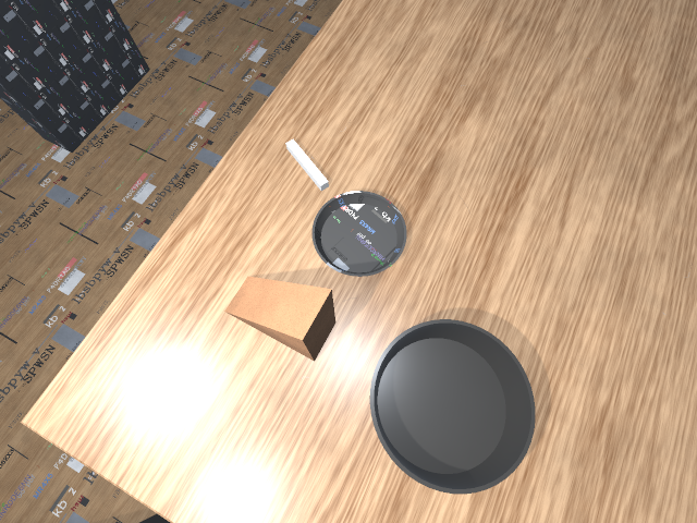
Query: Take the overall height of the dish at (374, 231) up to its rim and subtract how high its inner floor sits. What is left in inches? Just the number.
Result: 0.5
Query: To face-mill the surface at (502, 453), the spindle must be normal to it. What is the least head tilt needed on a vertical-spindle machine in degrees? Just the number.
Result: 80
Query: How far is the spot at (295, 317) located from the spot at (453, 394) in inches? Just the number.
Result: 6.6
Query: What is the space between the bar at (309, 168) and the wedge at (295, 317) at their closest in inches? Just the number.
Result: 4.8
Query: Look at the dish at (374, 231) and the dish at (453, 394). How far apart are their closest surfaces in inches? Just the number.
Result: 2.6
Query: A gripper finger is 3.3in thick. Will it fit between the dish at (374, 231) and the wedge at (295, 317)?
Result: No
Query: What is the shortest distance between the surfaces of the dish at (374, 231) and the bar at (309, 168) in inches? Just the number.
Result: 0.9
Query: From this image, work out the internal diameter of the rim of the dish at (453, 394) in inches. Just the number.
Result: 5.0
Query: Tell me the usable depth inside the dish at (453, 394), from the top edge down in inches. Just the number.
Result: 1.5
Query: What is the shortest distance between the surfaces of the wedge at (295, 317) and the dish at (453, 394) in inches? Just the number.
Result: 2.1
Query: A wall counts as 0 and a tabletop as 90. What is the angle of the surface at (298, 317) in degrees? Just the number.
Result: 43
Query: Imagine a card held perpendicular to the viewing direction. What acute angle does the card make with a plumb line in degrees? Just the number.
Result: 68
